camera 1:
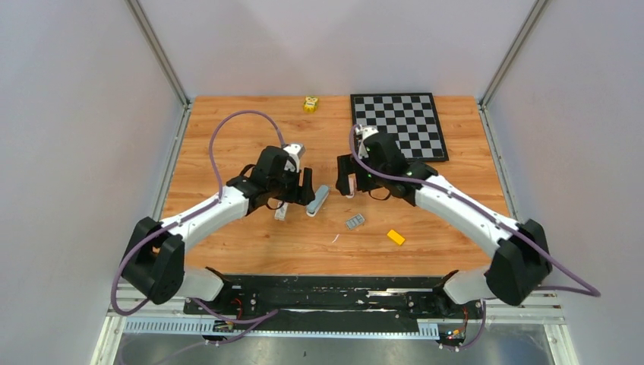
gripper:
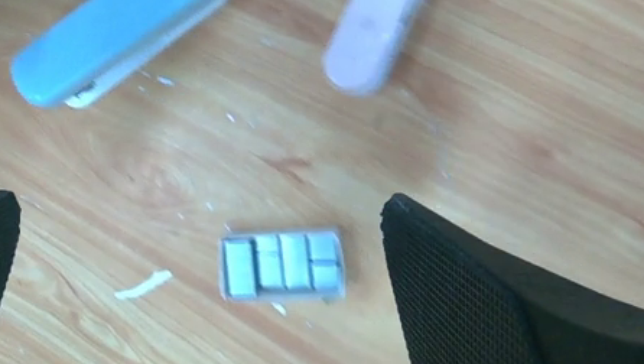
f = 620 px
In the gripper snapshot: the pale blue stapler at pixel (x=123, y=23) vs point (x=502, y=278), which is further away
pale blue stapler at pixel (x=123, y=23)
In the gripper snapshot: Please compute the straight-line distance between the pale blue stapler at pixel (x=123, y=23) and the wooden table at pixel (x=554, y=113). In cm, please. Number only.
19.0
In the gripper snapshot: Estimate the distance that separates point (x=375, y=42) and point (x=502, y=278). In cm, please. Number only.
16.6
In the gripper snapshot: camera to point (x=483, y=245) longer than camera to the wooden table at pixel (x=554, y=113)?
no
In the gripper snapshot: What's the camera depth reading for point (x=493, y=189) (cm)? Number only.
29.2
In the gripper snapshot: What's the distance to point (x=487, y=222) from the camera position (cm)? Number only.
29.5
